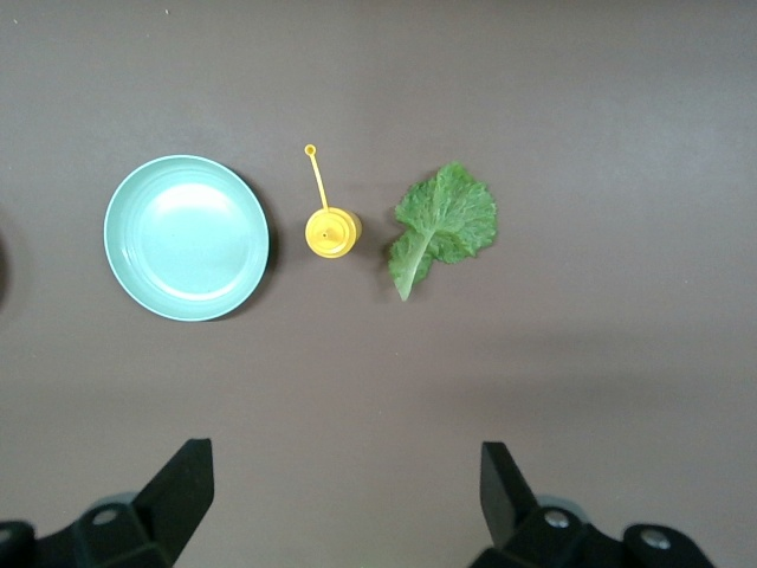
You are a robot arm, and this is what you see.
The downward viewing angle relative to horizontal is 82 degrees.
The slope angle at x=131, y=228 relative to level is 24 degrees.
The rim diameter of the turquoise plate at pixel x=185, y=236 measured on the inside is 18.7 cm.
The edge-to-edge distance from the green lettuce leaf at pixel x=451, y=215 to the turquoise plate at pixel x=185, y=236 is 14.5 cm.
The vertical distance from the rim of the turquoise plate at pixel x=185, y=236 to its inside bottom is 2.1 cm.
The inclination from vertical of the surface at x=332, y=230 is 82 degrees.
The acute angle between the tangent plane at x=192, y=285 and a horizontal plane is 3 degrees.
